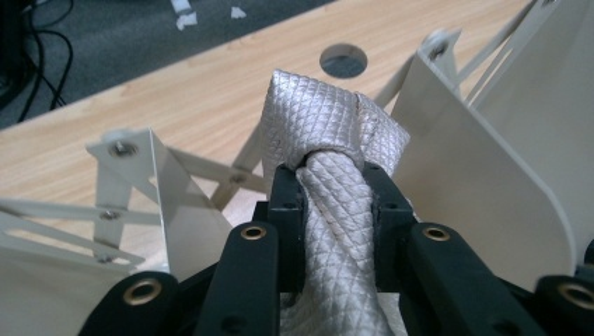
Q: What depth would a depth sensor at the camera report for the surface at [116, 37]?
A: 3.369 m
B: 1.251 m
C: 2.053 m
D: 5.530 m
A: B
Q: What depth would a depth sensor at the camera report for the surface at [304, 157]?
A: 0.194 m
B: 0.098 m
C: 0.273 m
D: 0.138 m
A: B
Q: Tell me the distance from the viewpoint to the surface at [187, 296].
A: 0.016 m
B: 0.065 m
C: 0.008 m
D: 0.033 m
A: B
Q: From this vantage point, how far off is the surface at [51, 70]?
A: 0.335 m
B: 0.777 m
C: 0.510 m
D: 1.183 m
A: D
Q: Work out how far the surface at [90, 46] is from the camera's viewpoint.
A: 1.233 m
B: 0.695 m
C: 3.878 m
D: 2.187 m
A: A
Q: From this vantage point, how far off is the surface at [460, 242]?
A: 0.068 m
B: 0.147 m
C: 0.031 m
A: A
